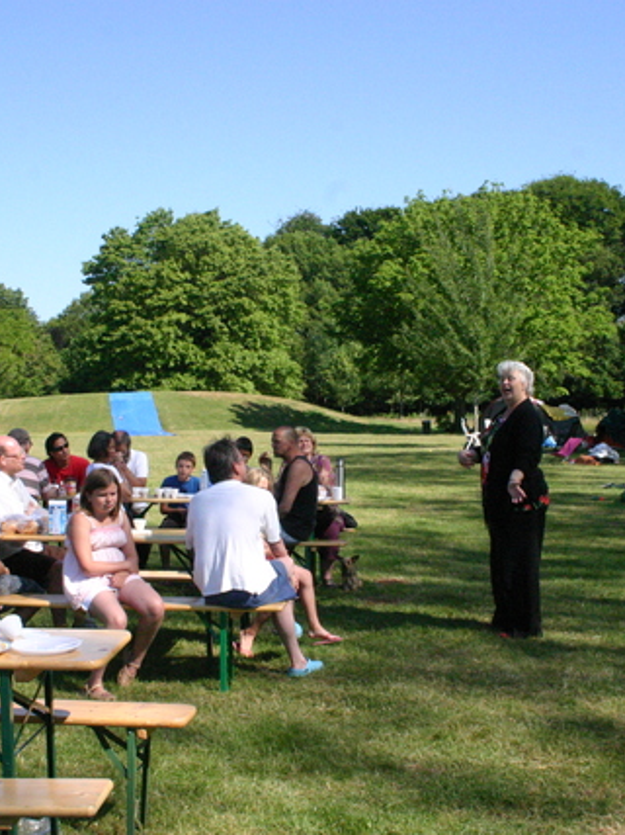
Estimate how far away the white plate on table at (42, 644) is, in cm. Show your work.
Edges: (11, 643), (82, 643)
Real size ~ 27.9 cm
Size in the image = 82 - 11 = 71 px
Focal length ~ 1050 px
Distance = focal length * real size / size in the image = 1050 * 27.9 / 71 = 412.6 cm
